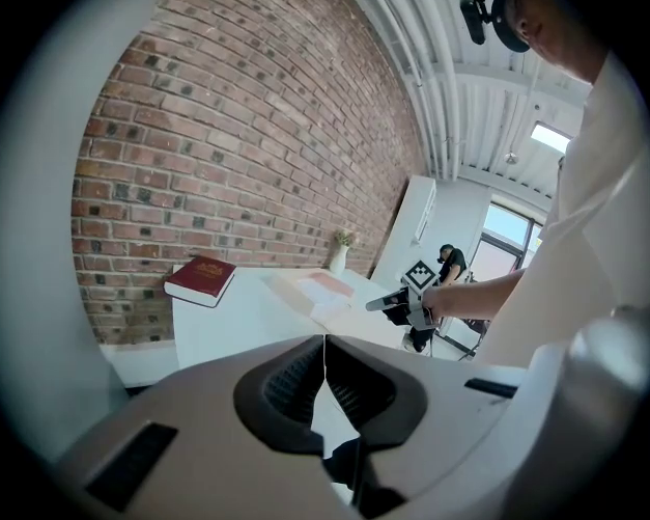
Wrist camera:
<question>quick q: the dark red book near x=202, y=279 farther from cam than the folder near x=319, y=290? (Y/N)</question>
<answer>N</answer>
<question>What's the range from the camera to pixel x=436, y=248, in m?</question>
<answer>About 2.607 metres</answer>
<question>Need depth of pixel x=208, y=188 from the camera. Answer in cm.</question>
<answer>About 46.2 centimetres</answer>
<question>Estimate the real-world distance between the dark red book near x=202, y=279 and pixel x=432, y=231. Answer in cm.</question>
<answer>About 336.6 centimetres</answer>
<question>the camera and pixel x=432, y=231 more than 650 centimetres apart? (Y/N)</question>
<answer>N</answer>
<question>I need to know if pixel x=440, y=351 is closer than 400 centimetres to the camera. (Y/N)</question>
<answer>Y</answer>
